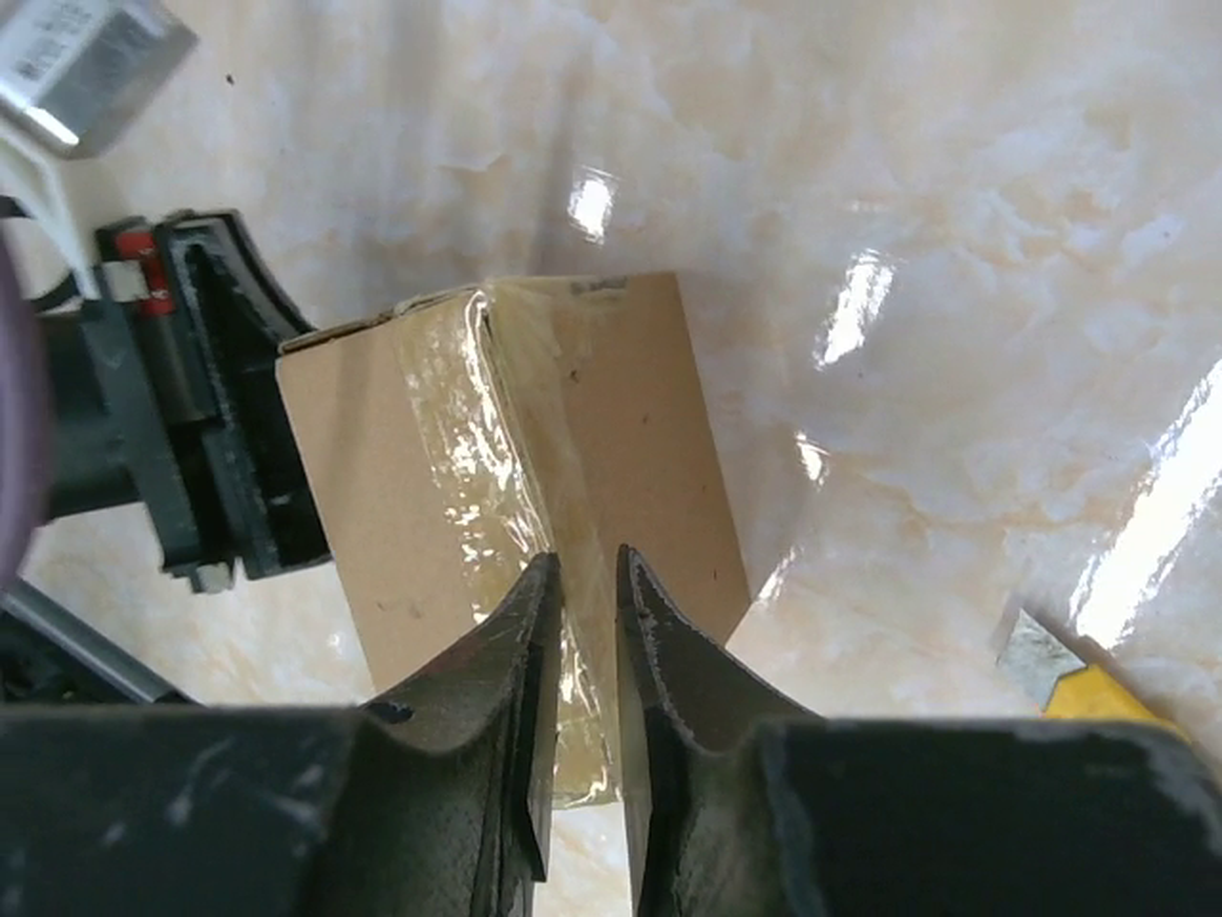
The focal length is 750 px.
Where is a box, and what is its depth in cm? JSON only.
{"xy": [489, 425], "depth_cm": 14.8}
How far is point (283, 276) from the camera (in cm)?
29.9
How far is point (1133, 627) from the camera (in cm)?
19.8
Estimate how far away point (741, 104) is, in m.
0.208
